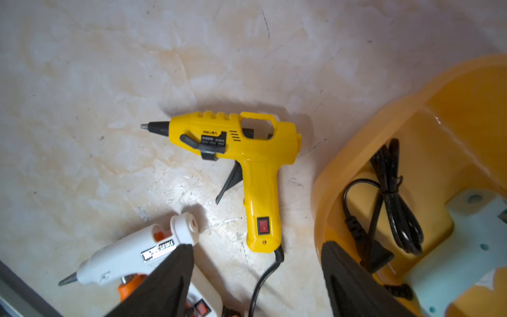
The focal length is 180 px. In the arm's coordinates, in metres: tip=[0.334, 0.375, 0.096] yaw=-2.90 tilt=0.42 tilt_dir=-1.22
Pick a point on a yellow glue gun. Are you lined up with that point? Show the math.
Yellow glue gun: at (212, 134)
Where the gripper would land: (258, 215)
Offset right in the picture ≈ -0.040 m
Offset up in the picture ≈ 0.064 m
Picture right, in the arm's axes = (cos(yaw), sin(yaw)) = (cos(-2.90), sin(-2.90)) = (-0.971, -0.239)
Picture up, in the arm's axes = (-sin(yaw), cos(yaw)) = (0.239, -0.971)
Move = offset right × picture right + offset up × picture up = -0.040 × (-0.971, -0.239) + 0.064 × (0.239, -0.971) = (0.054, -0.053) m
New position = tip + move = (0.334, 0.375) + (0.054, -0.053) = (0.388, 0.322) m
Distance to move = √(0.054² + (-0.053)²) = 0.076 m
Lined up (within 0.02 m)? 0.076 ≥ 0.02, so no
